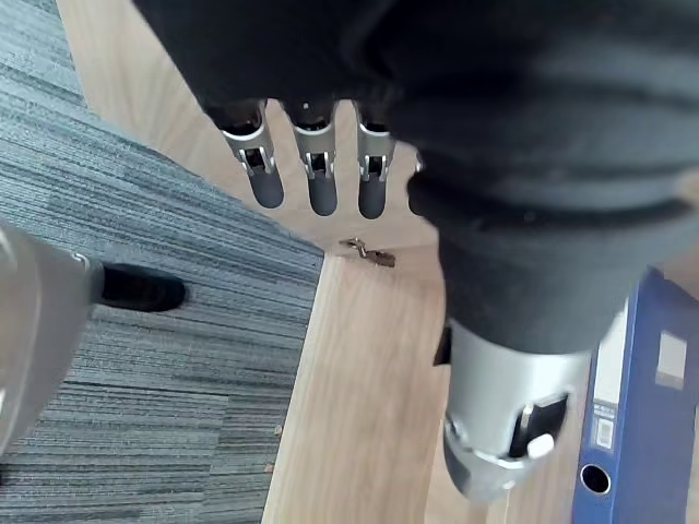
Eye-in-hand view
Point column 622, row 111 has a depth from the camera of 0.037 m.
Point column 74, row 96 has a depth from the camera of 0.483 m.
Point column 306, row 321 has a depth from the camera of 0.665 m.
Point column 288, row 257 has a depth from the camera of 0.647 m.
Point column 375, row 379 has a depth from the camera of 0.667 m.
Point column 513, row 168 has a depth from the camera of 0.045 m.
